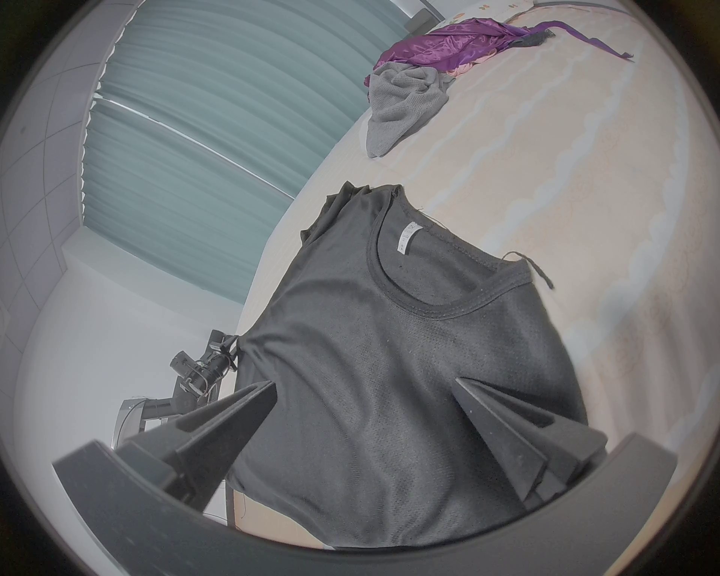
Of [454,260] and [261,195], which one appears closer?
[454,260]

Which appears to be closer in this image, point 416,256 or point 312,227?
point 416,256

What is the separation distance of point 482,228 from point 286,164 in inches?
66.08

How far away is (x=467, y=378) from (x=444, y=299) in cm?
5.1

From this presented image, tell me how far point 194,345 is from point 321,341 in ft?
7.922

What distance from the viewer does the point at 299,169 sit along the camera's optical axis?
1.386m

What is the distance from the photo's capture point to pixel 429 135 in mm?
223

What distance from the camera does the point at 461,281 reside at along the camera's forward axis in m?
0.116

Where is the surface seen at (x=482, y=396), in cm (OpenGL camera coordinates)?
(5.1, -4.4, -6.6)

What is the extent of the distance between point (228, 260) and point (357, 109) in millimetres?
1920

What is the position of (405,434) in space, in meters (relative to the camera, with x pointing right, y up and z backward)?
(0.027, -0.088, -0.099)

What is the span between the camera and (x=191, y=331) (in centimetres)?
173.6

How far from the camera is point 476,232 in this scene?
123 millimetres

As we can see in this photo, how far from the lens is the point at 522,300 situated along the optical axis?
7.8 centimetres

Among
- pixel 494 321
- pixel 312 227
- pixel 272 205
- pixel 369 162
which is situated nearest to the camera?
pixel 494 321

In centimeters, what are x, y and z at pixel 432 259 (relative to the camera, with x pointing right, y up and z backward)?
(5.6, 2.2, -14.4)

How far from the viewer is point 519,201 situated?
0.103 metres

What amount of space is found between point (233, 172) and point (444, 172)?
5.856 ft

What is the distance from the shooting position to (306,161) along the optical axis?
4.425 feet

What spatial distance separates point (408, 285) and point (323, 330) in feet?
0.381

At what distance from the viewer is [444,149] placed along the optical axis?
18.6 cm

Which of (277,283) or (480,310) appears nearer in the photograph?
(480,310)

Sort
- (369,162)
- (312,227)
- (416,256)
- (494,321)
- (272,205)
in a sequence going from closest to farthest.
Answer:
(494,321) < (416,256) < (369,162) < (312,227) < (272,205)
